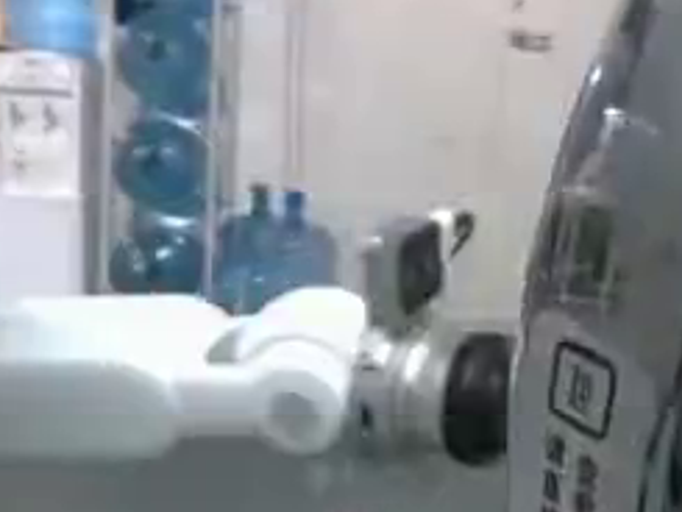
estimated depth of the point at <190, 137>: 3.2 metres
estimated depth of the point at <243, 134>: 3.4 metres
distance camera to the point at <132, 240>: 3.2 metres
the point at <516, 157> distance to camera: 3.4 metres
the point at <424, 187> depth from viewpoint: 3.5 metres
